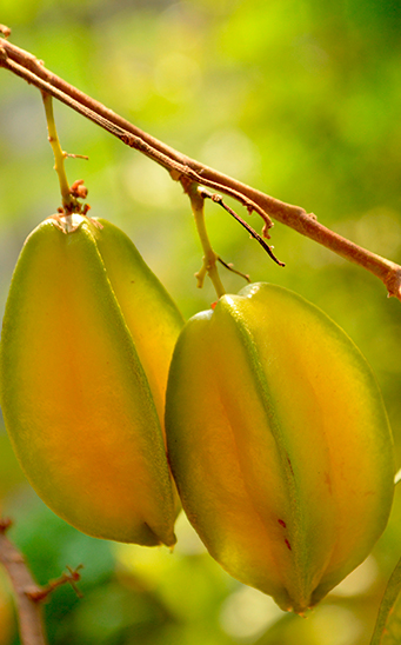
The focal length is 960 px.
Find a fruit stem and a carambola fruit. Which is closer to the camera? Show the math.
Fruit stem: pixel (58, 155), depth ≈ 28.9 cm
Carambola fruit: pixel (279, 444), depth ≈ 26.0 cm
Comparison: 26.0 < 28.9
Closer to the camera: carambola fruit
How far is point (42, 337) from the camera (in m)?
0.272
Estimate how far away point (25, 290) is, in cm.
27.3
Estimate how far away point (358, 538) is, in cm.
27.8
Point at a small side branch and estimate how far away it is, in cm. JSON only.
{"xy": [241, 223], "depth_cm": 25.1}
